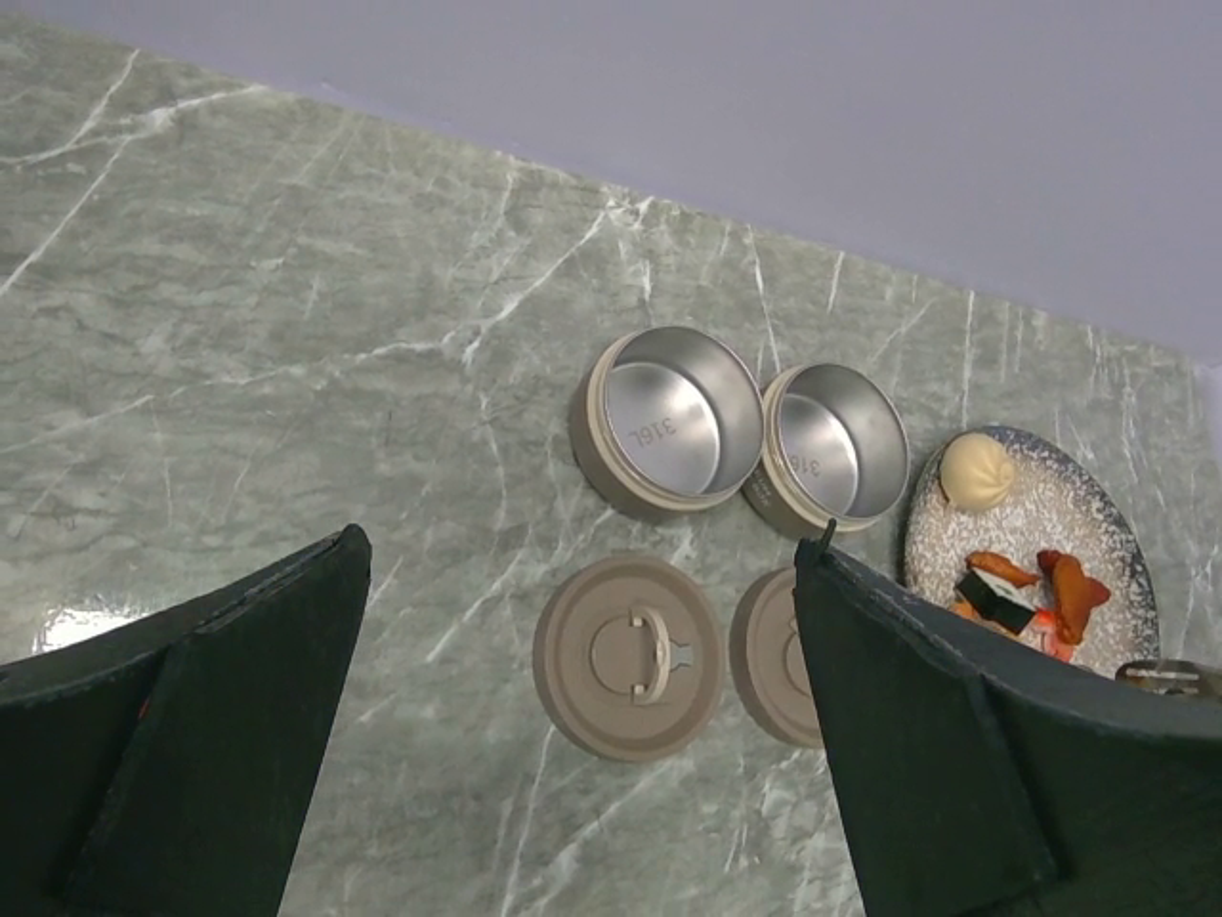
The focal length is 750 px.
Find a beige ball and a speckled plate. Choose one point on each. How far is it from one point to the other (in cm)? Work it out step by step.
Beige ball: pixel (978, 472), depth ~ 54.7 cm
Speckled plate: pixel (1058, 507), depth ~ 62.8 cm
Difference in the image plane ~ 11.3 cm
Depth difference = 62.8 - 54.7 = 8.1 cm
Distance = sqrt(difference in the image plane**2 + depth difference**2) = sqrt(11.3**2 + 8.1**2) = 13.9 cm
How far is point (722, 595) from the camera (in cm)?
48.2
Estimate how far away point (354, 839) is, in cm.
36.1
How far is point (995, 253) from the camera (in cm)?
63.6
